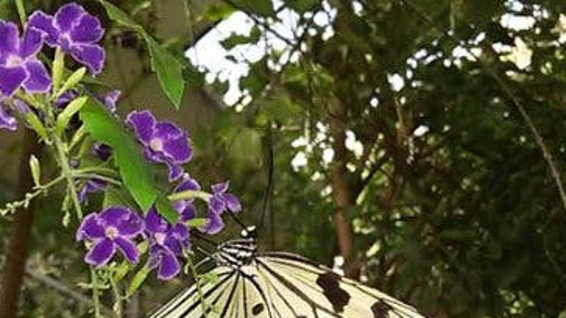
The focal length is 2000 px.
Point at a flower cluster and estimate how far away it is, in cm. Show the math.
Position in the image: (153, 223)
Edge pixels: (102, 265), (191, 144)
Apparent span = sqrt((191 - 102)^2 + (265 - 144)^2) = 150 px
Physical span ≈ 3.9 cm
Depth = focal length * physical span / apparent span = 2000 * 3.9 / 150 = 52.0 cm
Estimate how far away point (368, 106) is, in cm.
91.9
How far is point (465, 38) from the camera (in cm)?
82.4
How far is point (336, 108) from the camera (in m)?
0.906
